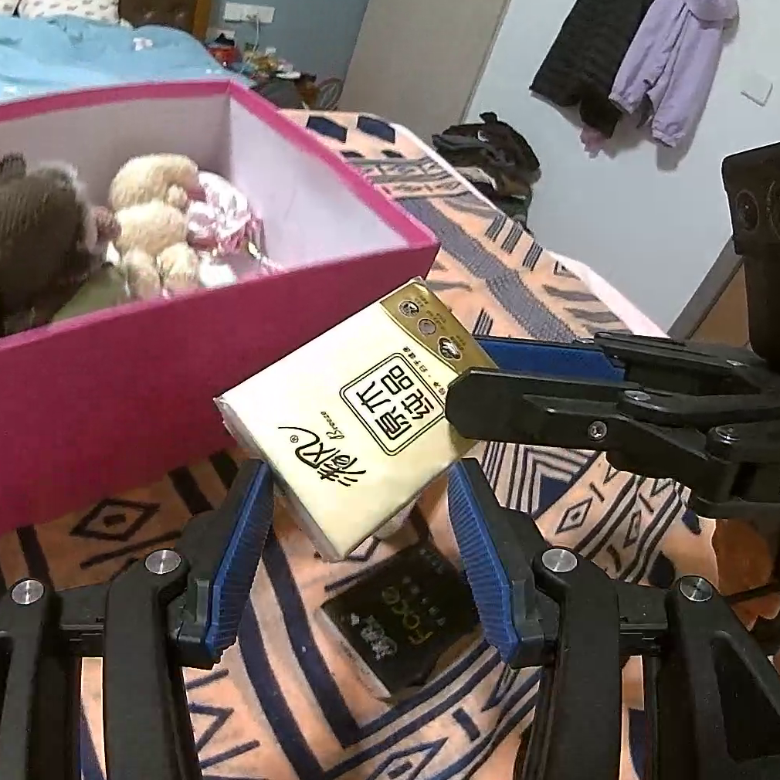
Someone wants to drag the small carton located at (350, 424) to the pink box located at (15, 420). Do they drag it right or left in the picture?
Left
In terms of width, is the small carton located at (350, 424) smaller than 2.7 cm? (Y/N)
N
